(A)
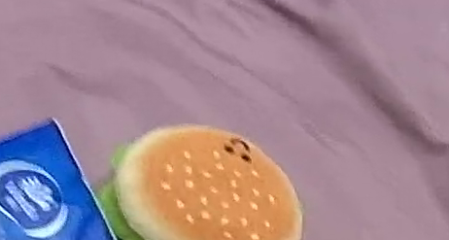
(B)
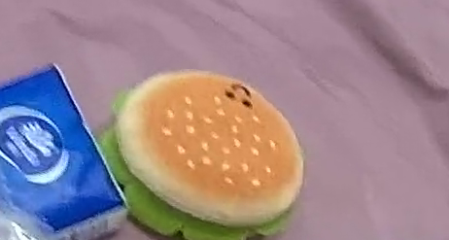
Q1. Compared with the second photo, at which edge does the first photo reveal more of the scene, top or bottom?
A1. top

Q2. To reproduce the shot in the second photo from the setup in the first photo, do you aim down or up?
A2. down

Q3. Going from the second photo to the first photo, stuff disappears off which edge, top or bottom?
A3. bottom

